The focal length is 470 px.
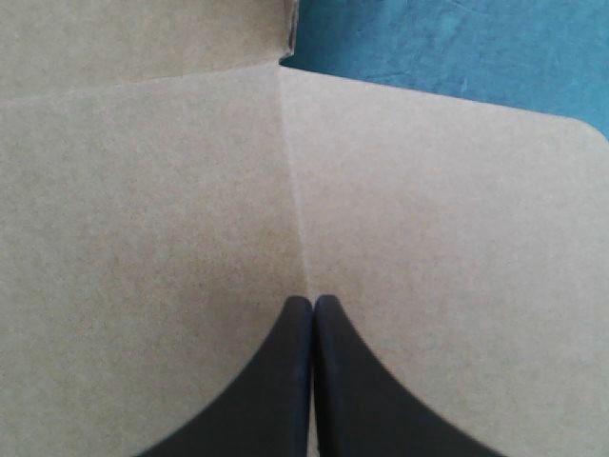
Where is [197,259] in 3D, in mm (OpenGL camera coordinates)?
(-39, -20, -174)

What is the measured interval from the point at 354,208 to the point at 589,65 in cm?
9.3

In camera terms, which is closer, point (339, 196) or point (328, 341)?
point (328, 341)

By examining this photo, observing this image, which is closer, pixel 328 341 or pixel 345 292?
pixel 328 341

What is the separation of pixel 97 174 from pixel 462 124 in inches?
5.27

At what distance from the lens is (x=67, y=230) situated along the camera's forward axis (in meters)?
0.179

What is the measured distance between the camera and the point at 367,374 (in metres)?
0.082

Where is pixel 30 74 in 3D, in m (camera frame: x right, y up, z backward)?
(-0.102, 0.049, -0.177)

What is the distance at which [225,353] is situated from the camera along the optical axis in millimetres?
174

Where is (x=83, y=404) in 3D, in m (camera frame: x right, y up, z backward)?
(-0.086, -0.077, -0.185)

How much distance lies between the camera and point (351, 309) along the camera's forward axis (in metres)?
0.174

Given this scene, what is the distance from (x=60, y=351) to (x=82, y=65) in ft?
0.360

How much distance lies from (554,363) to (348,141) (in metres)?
0.105

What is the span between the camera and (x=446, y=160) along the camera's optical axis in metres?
0.166

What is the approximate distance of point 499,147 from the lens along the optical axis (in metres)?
0.163

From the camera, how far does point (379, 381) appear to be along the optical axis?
0.080 meters

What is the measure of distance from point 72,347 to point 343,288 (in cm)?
10.7

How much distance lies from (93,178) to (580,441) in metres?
0.198

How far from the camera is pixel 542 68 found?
0.536 ft

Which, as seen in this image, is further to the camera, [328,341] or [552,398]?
[552,398]

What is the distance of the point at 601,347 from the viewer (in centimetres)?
16.0
